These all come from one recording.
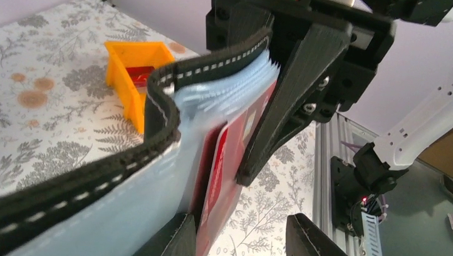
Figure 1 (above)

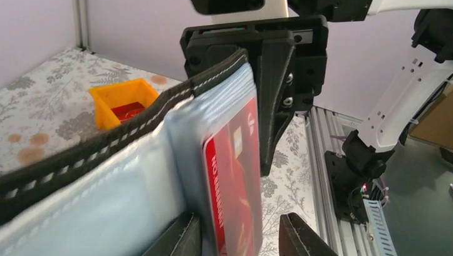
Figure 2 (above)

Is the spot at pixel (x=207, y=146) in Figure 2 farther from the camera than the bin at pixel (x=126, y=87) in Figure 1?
nope
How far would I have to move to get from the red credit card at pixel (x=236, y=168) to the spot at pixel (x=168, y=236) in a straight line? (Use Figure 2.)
35 mm
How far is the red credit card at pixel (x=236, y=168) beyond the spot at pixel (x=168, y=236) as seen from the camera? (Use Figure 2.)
26 mm
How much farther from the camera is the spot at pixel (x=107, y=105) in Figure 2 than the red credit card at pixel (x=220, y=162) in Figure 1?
489 mm
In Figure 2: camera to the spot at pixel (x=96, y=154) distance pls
63 mm
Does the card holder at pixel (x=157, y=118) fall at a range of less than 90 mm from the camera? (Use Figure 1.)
yep
